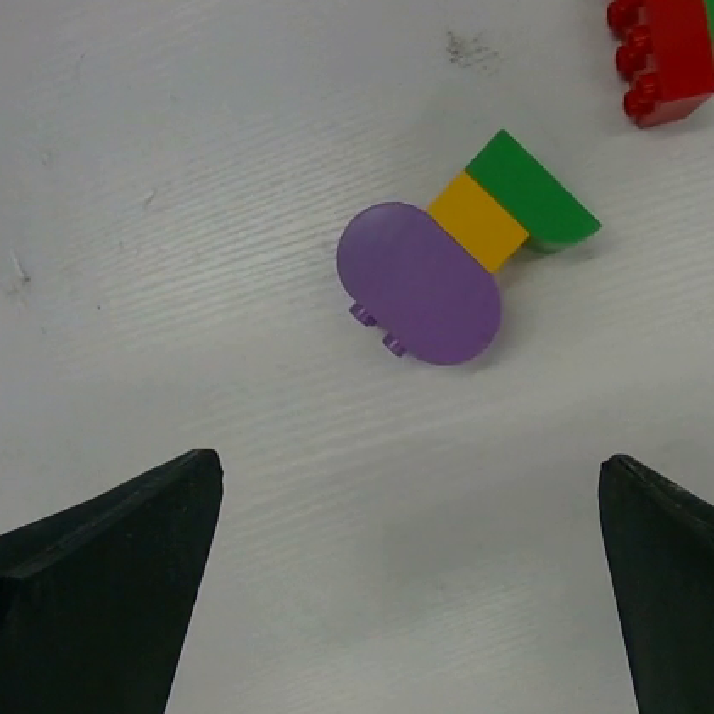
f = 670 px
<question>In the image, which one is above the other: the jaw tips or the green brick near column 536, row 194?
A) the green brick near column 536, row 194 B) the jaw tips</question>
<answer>A</answer>
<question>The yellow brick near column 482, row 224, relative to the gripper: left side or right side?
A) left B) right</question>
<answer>B</answer>
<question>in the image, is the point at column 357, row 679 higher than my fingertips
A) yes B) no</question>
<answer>B</answer>
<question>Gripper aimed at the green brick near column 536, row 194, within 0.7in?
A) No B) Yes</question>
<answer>A</answer>
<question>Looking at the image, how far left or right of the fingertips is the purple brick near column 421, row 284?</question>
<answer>Right by 0.1in</answer>
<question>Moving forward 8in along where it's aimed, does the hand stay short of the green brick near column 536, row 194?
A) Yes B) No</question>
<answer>B</answer>
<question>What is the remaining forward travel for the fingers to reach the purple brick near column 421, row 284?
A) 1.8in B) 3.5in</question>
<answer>B</answer>
